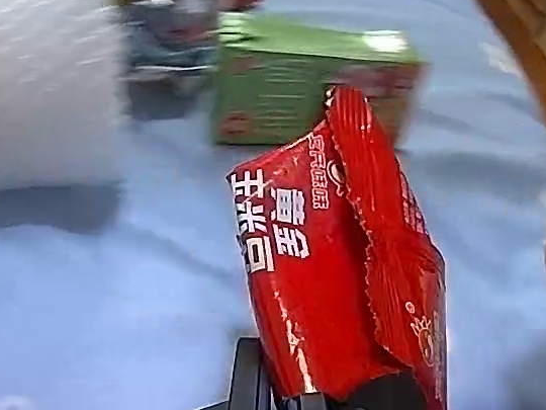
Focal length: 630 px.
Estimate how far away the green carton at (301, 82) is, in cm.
25.9
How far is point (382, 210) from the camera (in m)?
0.12
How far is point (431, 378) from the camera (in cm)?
11.2
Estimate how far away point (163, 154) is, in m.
0.26
